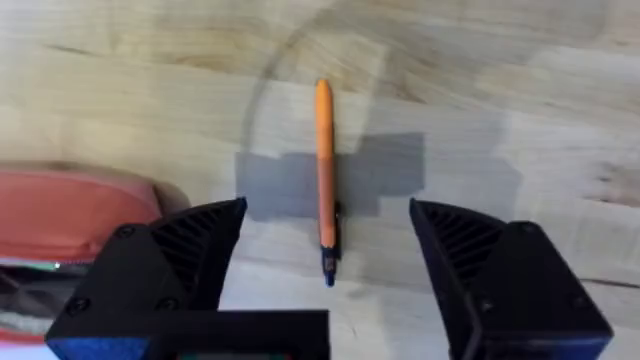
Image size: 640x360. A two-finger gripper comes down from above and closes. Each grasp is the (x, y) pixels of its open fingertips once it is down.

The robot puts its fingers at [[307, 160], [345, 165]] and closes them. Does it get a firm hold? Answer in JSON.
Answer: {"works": true}

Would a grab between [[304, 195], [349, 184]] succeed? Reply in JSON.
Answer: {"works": true}

